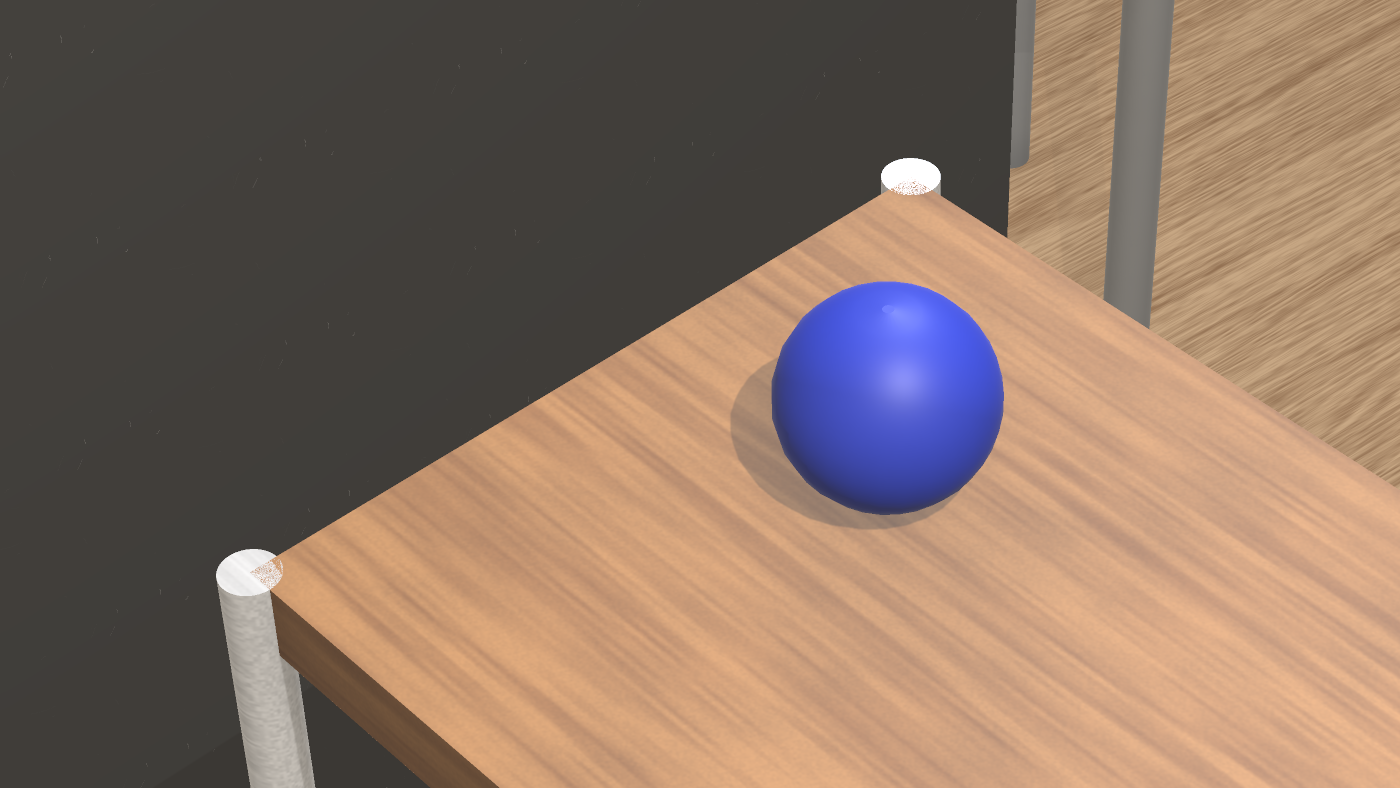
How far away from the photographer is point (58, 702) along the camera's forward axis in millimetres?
891

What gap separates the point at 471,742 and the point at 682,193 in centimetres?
37.8

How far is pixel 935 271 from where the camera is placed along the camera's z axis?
2.181 feet

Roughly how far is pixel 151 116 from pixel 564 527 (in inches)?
9.18

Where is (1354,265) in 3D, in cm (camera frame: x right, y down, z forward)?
(43.8, -8.6, 238.2)

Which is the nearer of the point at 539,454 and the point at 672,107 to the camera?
the point at 539,454

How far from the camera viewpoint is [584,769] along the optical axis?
0.57 m

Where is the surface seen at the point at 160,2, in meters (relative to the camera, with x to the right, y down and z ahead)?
(-0.120, -0.087, 0.792)

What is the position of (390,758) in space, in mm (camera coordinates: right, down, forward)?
(-86, 101, 988)

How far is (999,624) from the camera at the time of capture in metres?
0.60

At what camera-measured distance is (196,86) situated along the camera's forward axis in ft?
2.66

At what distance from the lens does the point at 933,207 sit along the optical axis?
679mm

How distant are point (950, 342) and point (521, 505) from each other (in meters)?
0.08

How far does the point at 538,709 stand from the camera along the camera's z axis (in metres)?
0.58

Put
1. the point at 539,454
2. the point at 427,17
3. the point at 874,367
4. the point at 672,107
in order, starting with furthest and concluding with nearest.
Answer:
the point at 672,107 > the point at 427,17 > the point at 539,454 > the point at 874,367

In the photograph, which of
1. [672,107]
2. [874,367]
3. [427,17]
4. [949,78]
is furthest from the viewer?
[949,78]

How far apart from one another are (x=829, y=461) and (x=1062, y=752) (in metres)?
0.06

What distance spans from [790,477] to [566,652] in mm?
56

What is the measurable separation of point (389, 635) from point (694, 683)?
0.173 ft

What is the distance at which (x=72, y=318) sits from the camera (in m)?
0.82

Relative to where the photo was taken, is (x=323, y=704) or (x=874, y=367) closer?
(x=874, y=367)

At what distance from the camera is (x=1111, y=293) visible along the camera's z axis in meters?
2.06

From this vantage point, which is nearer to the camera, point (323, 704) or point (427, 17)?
point (427, 17)
